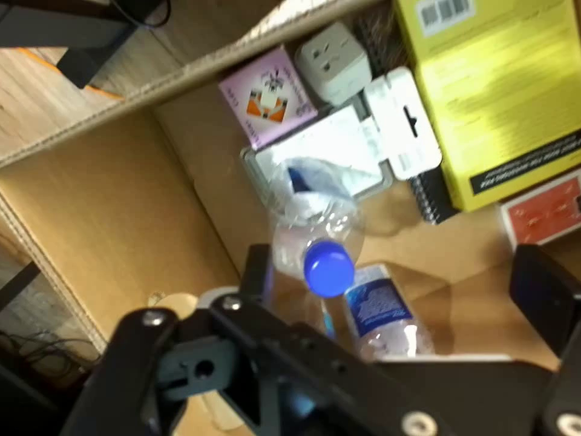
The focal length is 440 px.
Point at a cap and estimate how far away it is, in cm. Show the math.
Position in the image: (329, 267)
Opposite edges: (329, 240), (329, 297)
Size in the image = 297 - 240 = 57 px
Actual size ≈ 3.4 cm
Distance = focal length × actual size / size in the image = 440 × 3.4 / 57 = 26.2 cm
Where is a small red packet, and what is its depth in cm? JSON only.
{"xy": [549, 211], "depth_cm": 47.5}
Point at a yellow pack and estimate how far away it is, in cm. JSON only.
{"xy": [501, 77], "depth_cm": 39.8}
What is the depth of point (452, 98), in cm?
40.3
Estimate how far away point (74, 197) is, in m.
0.23
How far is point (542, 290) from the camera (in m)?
0.14
